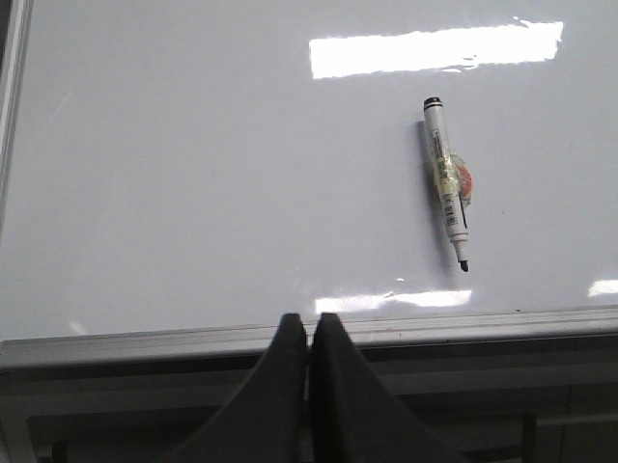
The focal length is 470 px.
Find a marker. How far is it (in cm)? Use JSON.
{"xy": [447, 174], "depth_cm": 35.5}
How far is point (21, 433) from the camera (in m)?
0.381
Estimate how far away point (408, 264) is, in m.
0.359
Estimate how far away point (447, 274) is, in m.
0.358
